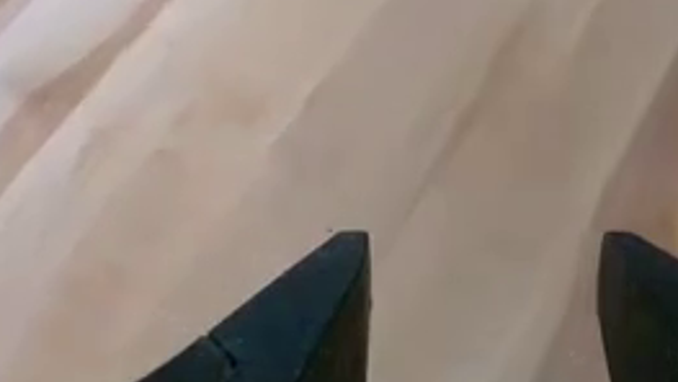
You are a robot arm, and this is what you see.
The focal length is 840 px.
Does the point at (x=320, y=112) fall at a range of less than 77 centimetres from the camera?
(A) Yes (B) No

(A)

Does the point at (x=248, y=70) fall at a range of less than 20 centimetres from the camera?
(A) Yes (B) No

(B)

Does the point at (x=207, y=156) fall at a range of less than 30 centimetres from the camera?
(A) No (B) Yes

(A)

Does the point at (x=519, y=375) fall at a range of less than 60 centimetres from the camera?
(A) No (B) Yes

(B)

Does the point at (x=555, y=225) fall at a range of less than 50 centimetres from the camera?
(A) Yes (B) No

(A)

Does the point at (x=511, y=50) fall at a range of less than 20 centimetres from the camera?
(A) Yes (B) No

(B)

